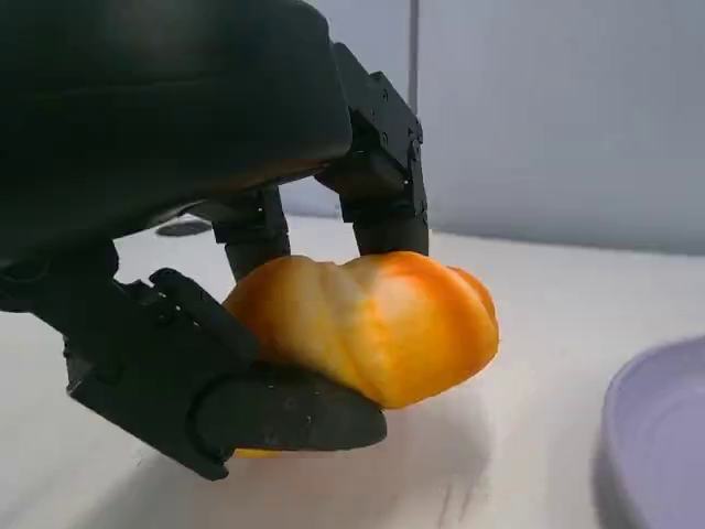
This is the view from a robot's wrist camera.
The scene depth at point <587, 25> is 32.3 centimetres.
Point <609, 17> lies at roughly 31.7 centimetres from the camera.
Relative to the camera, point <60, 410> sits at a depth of 20.0 centimetres.
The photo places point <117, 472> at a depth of 16.7 centimetres.
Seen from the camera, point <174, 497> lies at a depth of 15.6 centimetres.
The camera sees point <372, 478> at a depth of 16.3 centimetres.
